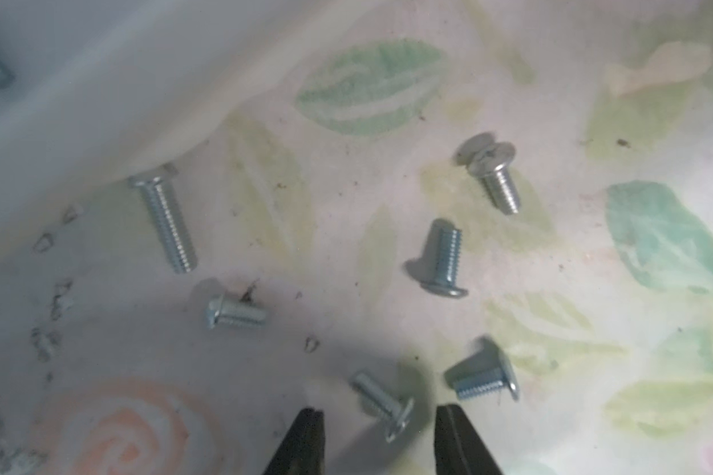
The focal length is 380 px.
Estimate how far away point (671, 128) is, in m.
0.10
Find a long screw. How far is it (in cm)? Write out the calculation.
Location: (395, 409)
Edges: (371, 375), (405, 428)
Size in pixels = sqrt((405 - 371)^2 + (428 - 375)^2) = 63 px
Physical size: about 1.7 cm
Distance = focal length * physical size / size in pixels = 380 * 1.7 / 63 = 10.3 cm
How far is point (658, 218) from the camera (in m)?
0.10
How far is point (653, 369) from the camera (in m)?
0.11
